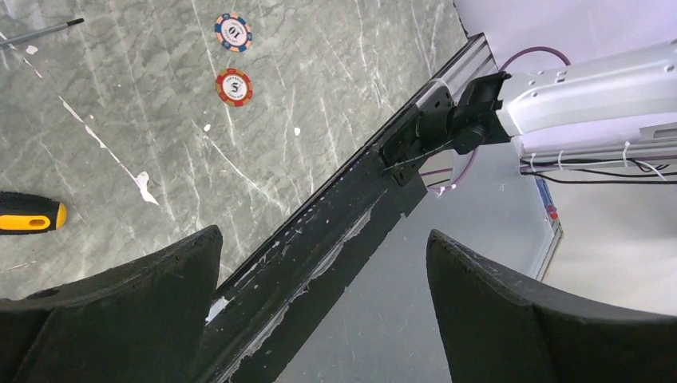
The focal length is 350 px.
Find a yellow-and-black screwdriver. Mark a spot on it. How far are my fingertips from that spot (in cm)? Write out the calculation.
Where the fingertips would meet: at (323, 234), depth ≈ 14.9 cm
Yellow-and-black screwdriver: at (31, 215), depth ≈ 24.4 cm
Ahead = object depth − fingertip depth = 24.4 − 14.9 = 9.5 cm
Right of the fingertips ≈ -21.4 cm
Down from the fingertips ≈ -0.2 cm
Straight-line distance = √(ahead² + right² + down²) = √(9.5² + (-21.4)² + (-0.2)²) = 23.4 cm
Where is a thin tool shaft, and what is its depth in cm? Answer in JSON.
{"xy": [38, 33], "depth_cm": 27.0}
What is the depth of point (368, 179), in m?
0.48
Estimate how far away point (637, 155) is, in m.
0.62
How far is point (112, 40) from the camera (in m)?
0.30
